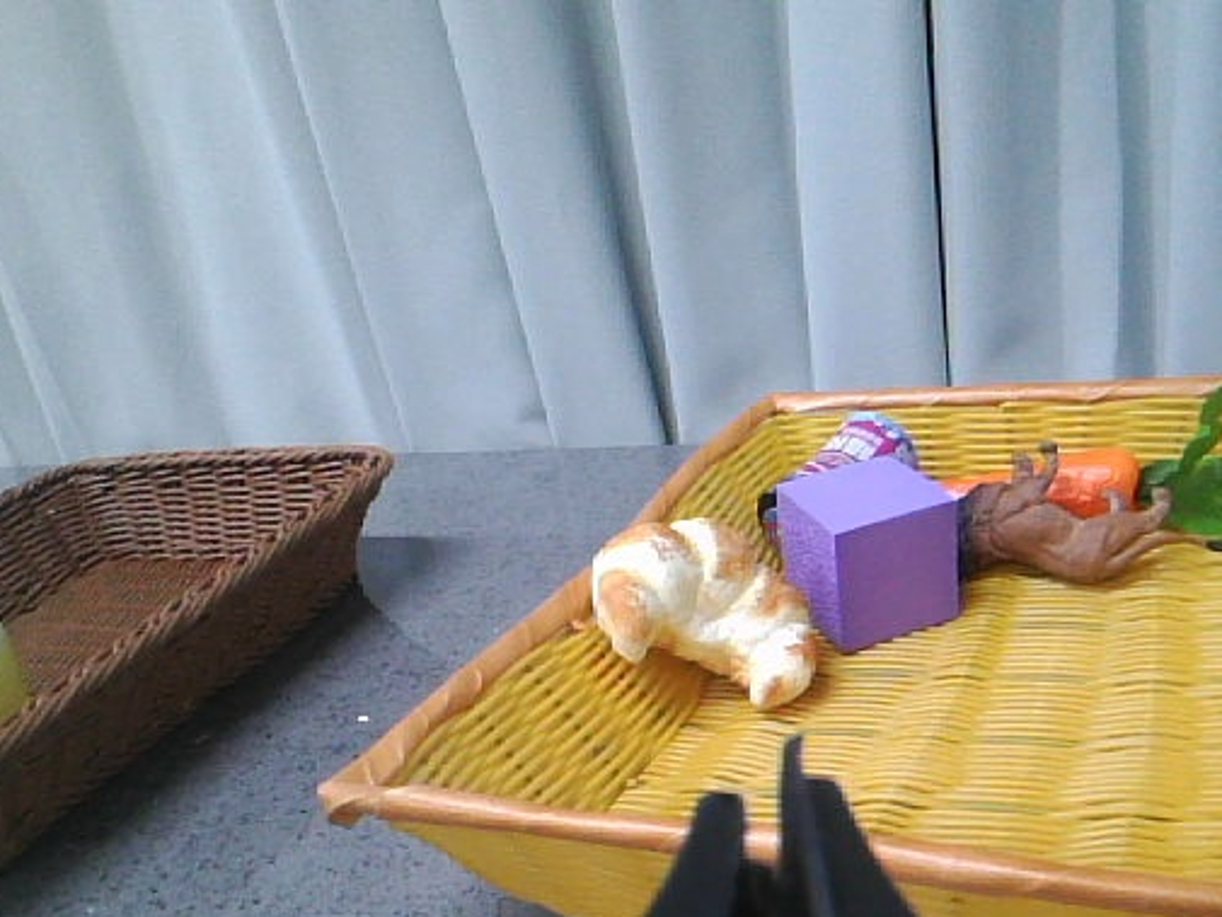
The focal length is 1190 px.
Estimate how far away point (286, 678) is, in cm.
57.6
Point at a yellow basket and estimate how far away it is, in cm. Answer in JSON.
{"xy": [1162, 773], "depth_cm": 40.6}
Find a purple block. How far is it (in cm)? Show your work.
Pixel: (867, 531)
Endpoints: (852, 466), (895, 635)
Size in pixels = √((895 - 852)² + (635 - 466)²) = 174 px
True size ≈ 7.8 cm
Distance from the camera = focal length × true size / size in pixels = 1190 × 7.8 / 174 = 53.3 cm
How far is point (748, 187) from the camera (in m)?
0.733
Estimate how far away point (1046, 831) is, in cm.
38.4
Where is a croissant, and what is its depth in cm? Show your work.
Pixel: (686, 586)
Endpoints: (593, 561), (816, 643)
Size in pixels = √((816 - 593)² + (643 - 561)²) = 238 px
True size ≈ 9.5 cm
Distance from the camera = focal length × true size / size in pixels = 1190 × 9.5 / 238 = 47.5 cm
